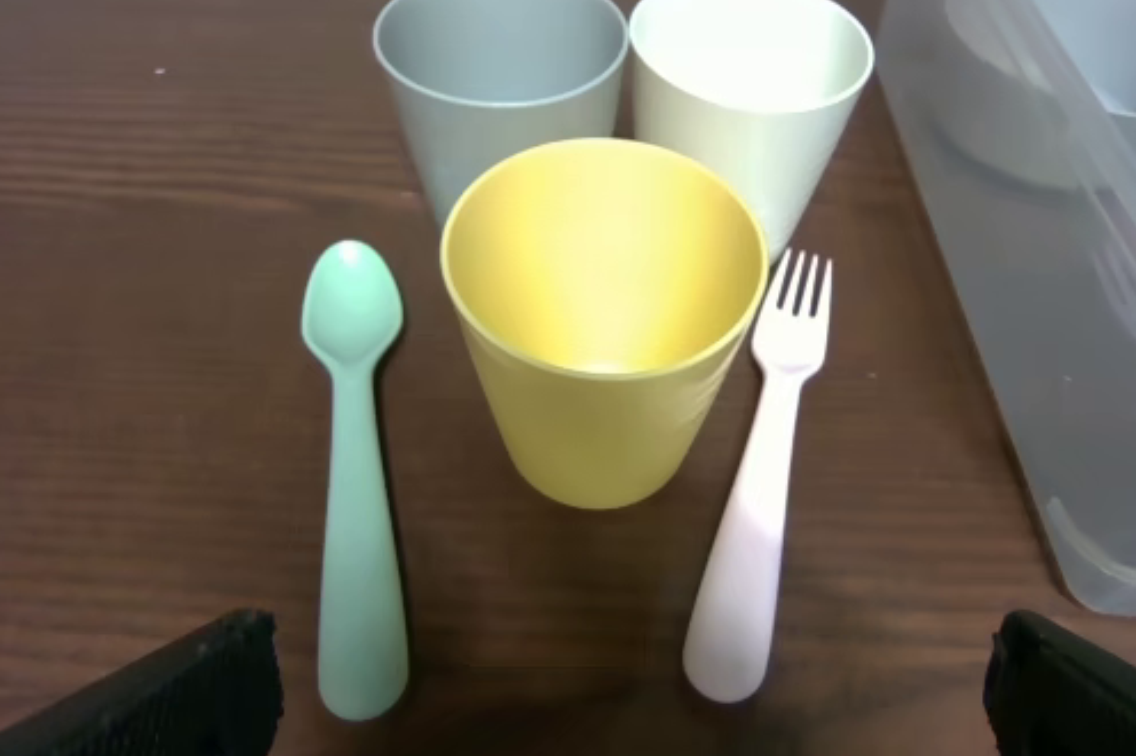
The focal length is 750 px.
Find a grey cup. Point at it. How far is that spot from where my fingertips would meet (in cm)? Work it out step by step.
Where the fingertips would meet: at (615, 652), depth ~ 9.5 cm
Grey cup: at (498, 44), depth ~ 25.1 cm
Ahead = object depth - fingertip depth = 25.1 - 9.5 = 15.6 cm
Right of the fingertips ~ -4.1 cm
Down from the fingertips ~ -15.0 cm
Distance = sqrt(ahead**2 + right**2 + down**2) = sqrt(15.6**2 + (-4.1)**2 + (-15.0)**2) = 22.0 cm
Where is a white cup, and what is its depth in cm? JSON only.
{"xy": [752, 65], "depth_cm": 26.0}
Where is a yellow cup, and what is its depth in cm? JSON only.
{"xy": [605, 241], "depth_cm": 20.8}
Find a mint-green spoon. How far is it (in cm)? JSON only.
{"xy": [351, 303], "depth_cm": 24.9}
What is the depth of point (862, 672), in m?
0.200
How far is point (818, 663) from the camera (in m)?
0.201
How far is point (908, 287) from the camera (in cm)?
28.5
